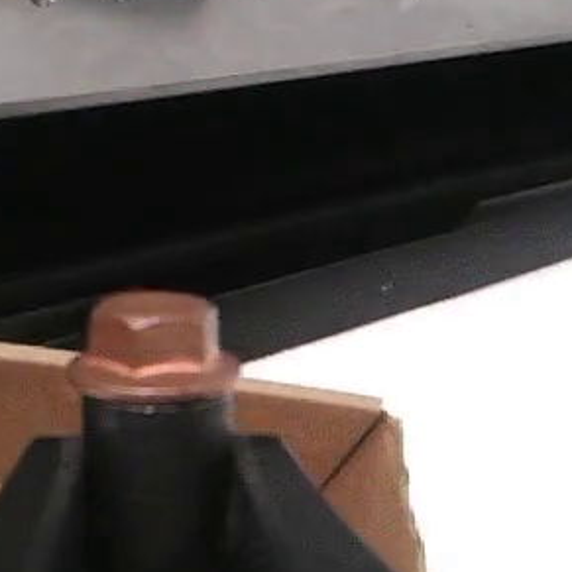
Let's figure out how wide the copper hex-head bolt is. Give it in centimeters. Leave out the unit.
1.5
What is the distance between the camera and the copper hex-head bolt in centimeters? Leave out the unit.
10.5
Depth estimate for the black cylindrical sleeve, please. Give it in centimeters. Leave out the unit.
10.5
